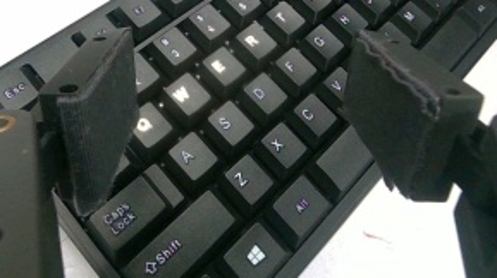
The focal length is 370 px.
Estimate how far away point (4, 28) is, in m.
0.162
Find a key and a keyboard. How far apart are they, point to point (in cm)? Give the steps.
Key: at (169, 258), depth ≈ 11.8 cm
Keyboard: at (248, 172), depth ≈ 13.3 cm
Gap across the image ≈ 3.6 cm
Depth gap = 13.3 − 11.8 = 1.5 cm
Distance = √(gap across the image² + depth gap²) = √(3.6² + 1.5²) = 3.9 cm
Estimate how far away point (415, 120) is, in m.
0.079
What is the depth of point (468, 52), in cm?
17.6
